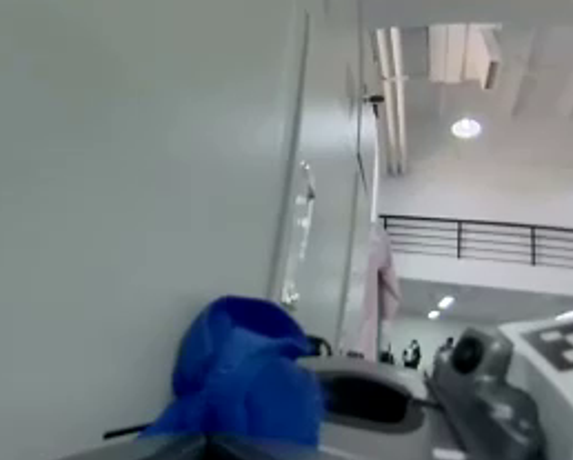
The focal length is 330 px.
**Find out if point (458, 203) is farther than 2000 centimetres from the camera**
no

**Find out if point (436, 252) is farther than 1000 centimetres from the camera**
no

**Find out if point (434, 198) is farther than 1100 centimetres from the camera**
no

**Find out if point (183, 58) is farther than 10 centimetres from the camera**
yes

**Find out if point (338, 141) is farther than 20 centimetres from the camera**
yes

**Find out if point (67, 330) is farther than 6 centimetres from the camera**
yes

